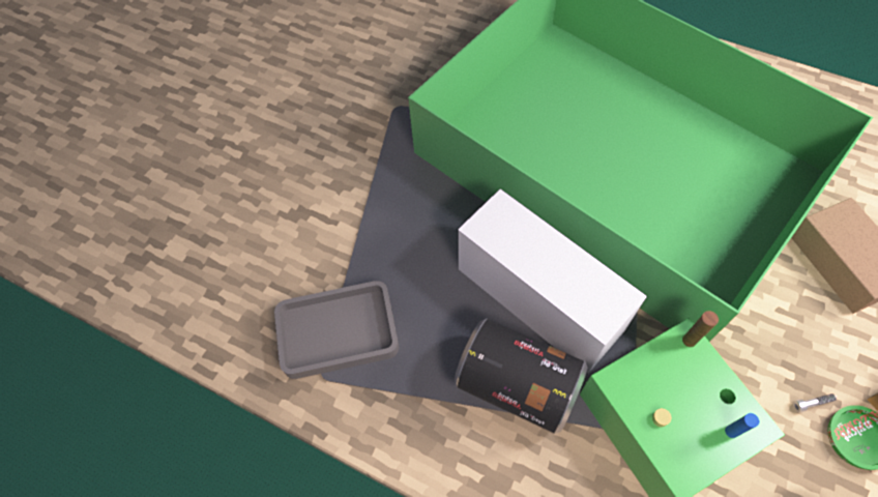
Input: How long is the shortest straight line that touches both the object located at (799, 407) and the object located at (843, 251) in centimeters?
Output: 10.0
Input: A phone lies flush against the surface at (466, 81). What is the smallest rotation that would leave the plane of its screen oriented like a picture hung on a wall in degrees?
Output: 0
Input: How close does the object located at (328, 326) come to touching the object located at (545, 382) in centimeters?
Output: 7.2
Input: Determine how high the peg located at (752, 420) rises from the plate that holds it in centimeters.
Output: 4.4
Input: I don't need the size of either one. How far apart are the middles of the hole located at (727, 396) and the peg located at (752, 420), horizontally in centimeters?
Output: 3.1
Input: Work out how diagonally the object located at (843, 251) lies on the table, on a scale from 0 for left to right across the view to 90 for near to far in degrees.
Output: 67
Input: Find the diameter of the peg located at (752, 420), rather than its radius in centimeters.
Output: 1.2
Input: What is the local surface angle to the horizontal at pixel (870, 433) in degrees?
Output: 0
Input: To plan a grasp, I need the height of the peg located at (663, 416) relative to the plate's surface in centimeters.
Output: 0.9
